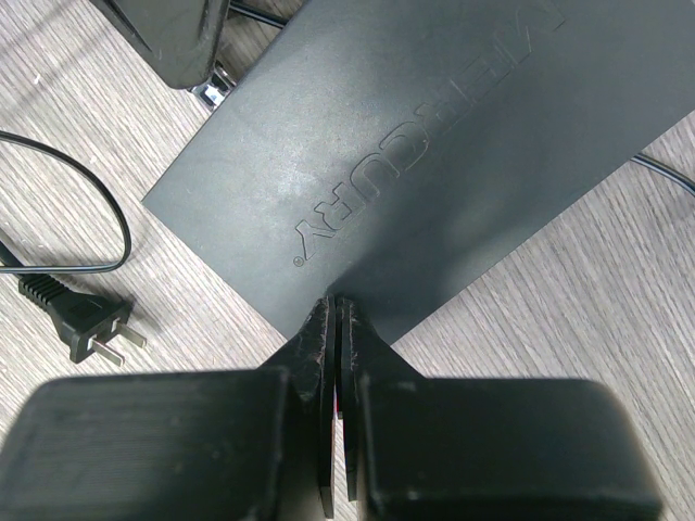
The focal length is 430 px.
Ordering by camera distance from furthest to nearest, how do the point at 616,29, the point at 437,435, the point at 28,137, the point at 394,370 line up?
the point at 28,137
the point at 616,29
the point at 394,370
the point at 437,435

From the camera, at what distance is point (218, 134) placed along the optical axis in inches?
5.38

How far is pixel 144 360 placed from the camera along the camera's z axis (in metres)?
0.199

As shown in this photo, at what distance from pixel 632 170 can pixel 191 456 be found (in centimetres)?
17.1

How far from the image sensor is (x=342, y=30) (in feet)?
0.405

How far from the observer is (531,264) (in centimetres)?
16.6

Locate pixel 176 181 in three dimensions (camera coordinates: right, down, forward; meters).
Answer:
(-0.058, -0.026, 0.143)

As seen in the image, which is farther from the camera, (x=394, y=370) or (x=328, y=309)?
(x=328, y=309)

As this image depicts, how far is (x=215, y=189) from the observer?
14.3cm

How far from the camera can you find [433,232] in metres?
0.139

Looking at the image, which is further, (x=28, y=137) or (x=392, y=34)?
(x=28, y=137)

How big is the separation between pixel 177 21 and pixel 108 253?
0.112 meters

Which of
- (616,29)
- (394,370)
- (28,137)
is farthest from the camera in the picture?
(28,137)

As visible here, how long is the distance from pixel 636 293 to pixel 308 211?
0.132 m

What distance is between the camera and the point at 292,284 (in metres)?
0.151

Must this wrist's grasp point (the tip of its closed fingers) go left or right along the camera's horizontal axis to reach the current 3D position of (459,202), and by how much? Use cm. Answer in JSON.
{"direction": "right", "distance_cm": 3.8}

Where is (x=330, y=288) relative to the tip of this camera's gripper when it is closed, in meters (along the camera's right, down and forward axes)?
(-0.004, -0.008, 0.000)

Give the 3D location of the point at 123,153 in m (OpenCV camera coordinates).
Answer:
(-0.090, -0.042, 0.168)

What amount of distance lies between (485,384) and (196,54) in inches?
4.62

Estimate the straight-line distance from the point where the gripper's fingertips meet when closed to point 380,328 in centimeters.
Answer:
1.6

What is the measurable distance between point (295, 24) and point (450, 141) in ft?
0.188

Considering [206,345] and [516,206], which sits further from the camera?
[206,345]

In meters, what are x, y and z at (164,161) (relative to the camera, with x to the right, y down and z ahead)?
(-0.073, -0.039, 0.167)

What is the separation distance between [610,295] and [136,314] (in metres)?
0.201

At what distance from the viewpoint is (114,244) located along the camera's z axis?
18.1cm

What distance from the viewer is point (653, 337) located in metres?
0.170

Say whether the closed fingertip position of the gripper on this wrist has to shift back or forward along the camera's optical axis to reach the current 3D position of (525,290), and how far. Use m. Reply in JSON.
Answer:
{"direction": "forward", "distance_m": 0.020}
